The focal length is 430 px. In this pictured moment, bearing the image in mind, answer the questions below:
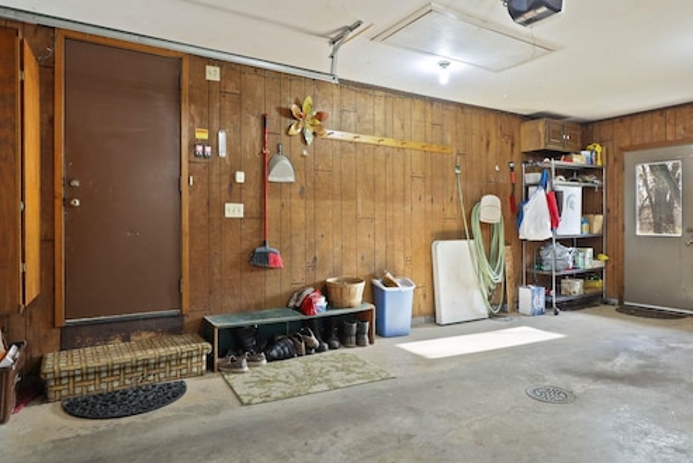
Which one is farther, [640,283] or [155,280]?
[640,283]

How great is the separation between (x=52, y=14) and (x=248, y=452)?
3.29m

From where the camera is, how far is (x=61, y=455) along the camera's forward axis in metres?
2.33

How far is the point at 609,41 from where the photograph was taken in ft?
12.0

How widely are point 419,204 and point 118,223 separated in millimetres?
3379

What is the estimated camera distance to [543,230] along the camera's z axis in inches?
232

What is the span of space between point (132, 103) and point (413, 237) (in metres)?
3.39

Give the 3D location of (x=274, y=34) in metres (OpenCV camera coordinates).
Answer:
(-0.58, -1.59, 3.42)

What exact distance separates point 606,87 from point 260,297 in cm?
453

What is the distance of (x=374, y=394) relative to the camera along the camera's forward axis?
10.6 ft

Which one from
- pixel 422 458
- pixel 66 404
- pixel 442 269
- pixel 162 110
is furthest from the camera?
pixel 442 269

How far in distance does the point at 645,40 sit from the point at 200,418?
454 centimetres

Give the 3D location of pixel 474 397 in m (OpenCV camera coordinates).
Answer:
(0.92, 1.20, 3.18)

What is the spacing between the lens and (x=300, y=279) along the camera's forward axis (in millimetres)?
4488

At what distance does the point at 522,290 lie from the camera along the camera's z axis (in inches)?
238

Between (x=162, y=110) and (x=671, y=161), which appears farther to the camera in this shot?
(x=671, y=161)

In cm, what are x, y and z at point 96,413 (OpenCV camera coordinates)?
(-164, 119, 280)

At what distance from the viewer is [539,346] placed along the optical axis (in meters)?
4.46

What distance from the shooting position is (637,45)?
12.4ft

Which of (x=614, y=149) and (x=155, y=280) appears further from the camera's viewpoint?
(x=614, y=149)

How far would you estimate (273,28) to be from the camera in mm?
3316

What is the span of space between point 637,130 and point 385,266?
4.32m

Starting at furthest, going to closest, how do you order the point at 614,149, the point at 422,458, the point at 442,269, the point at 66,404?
the point at 614,149 → the point at 442,269 → the point at 66,404 → the point at 422,458
